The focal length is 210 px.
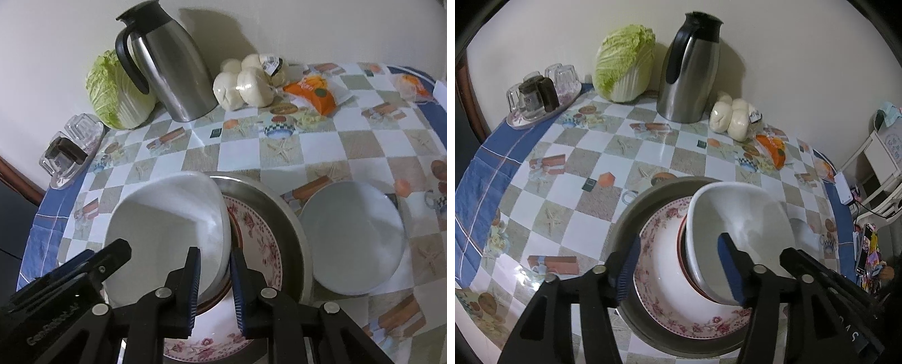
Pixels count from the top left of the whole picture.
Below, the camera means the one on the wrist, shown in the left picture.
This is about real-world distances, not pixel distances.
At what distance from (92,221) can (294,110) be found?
1.492 ft

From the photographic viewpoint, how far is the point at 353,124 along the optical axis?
0.961 ft

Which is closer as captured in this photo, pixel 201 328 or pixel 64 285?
pixel 64 285

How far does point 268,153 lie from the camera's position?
31.5 cm

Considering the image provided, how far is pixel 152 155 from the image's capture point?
410 mm

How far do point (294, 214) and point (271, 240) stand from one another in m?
0.032

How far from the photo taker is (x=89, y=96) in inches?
15.35

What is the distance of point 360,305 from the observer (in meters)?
0.160

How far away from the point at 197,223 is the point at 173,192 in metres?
0.035

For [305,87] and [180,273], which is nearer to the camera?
[180,273]

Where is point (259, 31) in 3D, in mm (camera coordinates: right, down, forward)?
(85, -346, 379)

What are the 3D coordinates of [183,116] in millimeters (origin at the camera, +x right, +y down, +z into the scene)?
(-87, -144, 432)

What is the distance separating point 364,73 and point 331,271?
448mm

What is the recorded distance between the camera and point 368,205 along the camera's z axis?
0.184 meters

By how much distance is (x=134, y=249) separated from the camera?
17.2 cm

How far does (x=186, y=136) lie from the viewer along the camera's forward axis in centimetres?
40.4

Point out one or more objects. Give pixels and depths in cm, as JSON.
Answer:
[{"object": "floral plate", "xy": [259, 241], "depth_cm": 20.0}]
